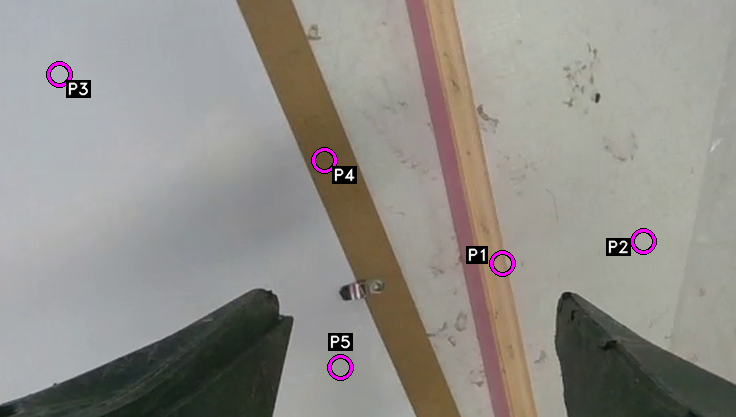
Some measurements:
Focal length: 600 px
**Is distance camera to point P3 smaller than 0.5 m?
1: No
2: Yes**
2

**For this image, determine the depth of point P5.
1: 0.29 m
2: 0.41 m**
1

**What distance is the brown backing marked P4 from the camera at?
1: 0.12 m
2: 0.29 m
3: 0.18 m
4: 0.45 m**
2

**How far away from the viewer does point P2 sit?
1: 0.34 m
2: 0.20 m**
1

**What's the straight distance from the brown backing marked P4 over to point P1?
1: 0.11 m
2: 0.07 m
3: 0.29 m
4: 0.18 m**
1

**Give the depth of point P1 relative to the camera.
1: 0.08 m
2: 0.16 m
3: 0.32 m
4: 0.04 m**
3

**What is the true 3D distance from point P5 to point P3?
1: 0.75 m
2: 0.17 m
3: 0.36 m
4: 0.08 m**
2

